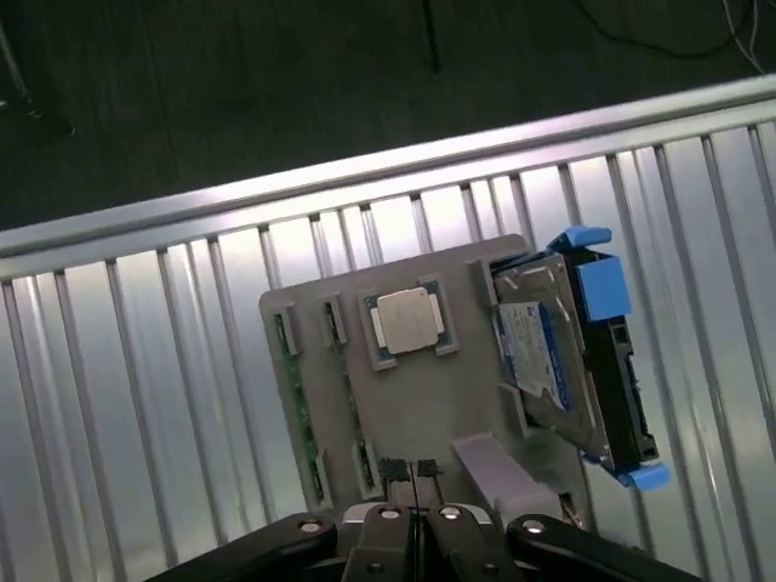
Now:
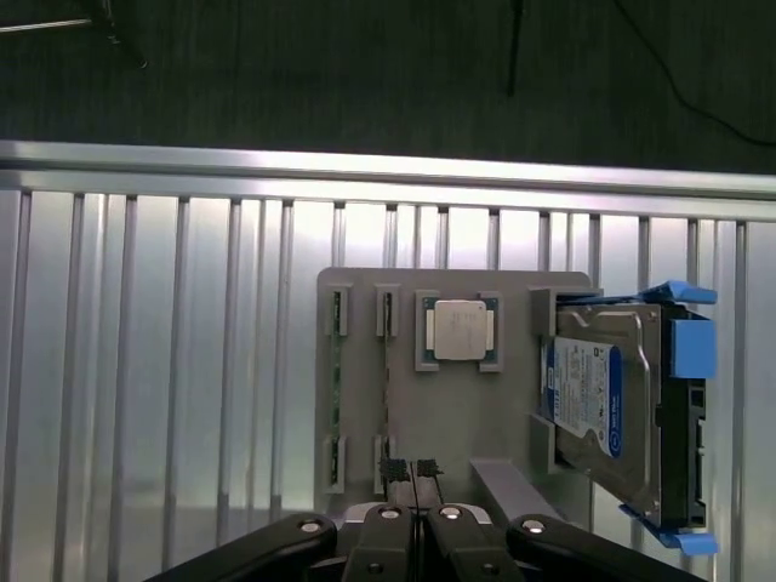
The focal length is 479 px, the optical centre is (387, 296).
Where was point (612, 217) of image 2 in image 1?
[532, 172]
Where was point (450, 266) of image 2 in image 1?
[385, 260]
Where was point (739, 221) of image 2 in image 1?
[655, 145]
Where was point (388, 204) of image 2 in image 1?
[310, 215]
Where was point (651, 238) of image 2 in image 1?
[574, 183]
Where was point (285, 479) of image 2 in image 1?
[278, 508]
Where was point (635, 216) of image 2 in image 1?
[554, 165]
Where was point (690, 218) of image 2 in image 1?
[607, 154]
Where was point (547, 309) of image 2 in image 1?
[484, 280]
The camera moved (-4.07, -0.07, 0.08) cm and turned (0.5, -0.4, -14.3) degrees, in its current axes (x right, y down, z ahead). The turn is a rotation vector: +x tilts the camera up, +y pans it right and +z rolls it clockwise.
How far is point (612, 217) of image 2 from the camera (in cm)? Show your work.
Match in image 1: (532, 172)
Lens distortion: small
Corrected for the turn = (532, 172) rotated by (-0.5, 0.4, 14.3) degrees = (561, 216)
Parallax in x = 561 - 612 = -51 px
Pixels from centre = 561 - 387 = 174 px
Depth = (focal length · move right - pixels from centre · move ahead) / parallax = (479 · (-4.07) - 174 · 0.08) / (-51) = (-1949.53 - 13.92) / (-51) = -1963.45 / (-51) = 38.5 cm
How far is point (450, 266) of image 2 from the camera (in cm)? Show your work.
Match in image 1: (385, 260)
Lens distortion: small
Corrected for the turn = (385, 260) rotated by (-0.5, 0.4, 14.3) degrees = (397, 265)
Parallax in x = 397 - 450 = -53 px
Pixels from centre = 397 - 387 = 10 px
Depth = (focal length · move right - pixels from centre · move ahead) / parallax = (479 · (-4.07) - 10 · 0.08) / (-53) = (-1949.53 - 0.8) / (-53) = -1950.33 / (-53) = 36.8 cm
